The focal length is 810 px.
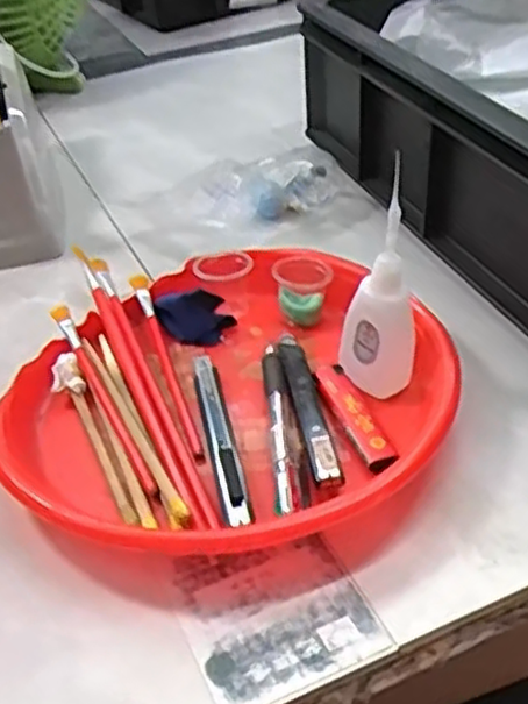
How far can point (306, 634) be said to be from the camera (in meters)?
0.35

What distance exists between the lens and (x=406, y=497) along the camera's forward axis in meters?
0.41

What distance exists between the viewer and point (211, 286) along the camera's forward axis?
20.74 inches

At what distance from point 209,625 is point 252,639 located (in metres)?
0.02

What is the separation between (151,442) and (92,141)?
477 mm

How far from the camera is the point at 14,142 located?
593 millimetres

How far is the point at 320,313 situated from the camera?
0.53 m

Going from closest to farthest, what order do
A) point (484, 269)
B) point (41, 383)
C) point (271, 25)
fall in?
point (41, 383) < point (484, 269) < point (271, 25)

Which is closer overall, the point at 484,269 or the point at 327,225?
the point at 484,269

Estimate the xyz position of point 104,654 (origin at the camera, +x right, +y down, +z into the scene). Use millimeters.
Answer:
(-71, 135, 355)

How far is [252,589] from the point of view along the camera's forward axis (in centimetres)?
37.1

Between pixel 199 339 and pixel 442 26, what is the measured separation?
37.9 centimetres

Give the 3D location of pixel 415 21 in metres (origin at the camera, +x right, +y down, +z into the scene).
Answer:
(0.127, -0.274, 0.694)

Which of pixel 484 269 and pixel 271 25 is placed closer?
pixel 484 269

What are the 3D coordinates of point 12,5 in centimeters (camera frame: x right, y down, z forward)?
(-24.4, -33.4, 81.1)

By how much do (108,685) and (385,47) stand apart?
17.59 inches

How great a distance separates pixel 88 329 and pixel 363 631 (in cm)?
26.4

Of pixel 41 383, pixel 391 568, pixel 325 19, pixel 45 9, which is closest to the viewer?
pixel 391 568

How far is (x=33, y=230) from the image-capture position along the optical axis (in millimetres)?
613

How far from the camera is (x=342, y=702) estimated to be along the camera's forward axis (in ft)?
1.12

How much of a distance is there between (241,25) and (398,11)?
0.39 meters

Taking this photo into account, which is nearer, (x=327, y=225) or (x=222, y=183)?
(x=222, y=183)

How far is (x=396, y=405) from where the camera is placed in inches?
18.17
